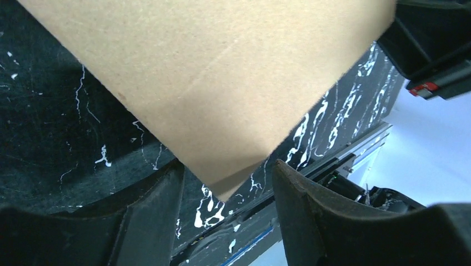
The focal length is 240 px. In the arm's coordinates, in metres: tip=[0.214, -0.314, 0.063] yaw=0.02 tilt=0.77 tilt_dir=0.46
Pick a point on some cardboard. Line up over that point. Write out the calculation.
Cardboard: pixel (218, 67)
Going straight down, the gripper lands at: (185, 132)
Gap right in the picture ~ -0.012 m, ignoring height (the point only appears right of the landing spot because of the viewpoint)
Gap up in the picture ~ 0.065 m
Picture right, in the arm's axes = (cos(yaw), sin(yaw)) = (cos(0.02), sin(0.02)) = (1.000, 0.020)
Picture up, in the arm's axes = (-sin(yaw), cos(yaw)) = (-0.020, 1.000)
Move = gap right * picture right + gap up * picture up = -0.012 * (1.000, 0.020) + 0.065 * (-0.020, 1.000) = (-0.013, 0.065) m
Target = tip + move = (0.214, -0.314) + (-0.013, 0.065) = (0.201, -0.249) m
Distance to move = sqrt((-0.013)**2 + 0.065**2) = 0.066 m
Lined up to begin with (within 0.02 m)? 0.066 >= 0.02, so no
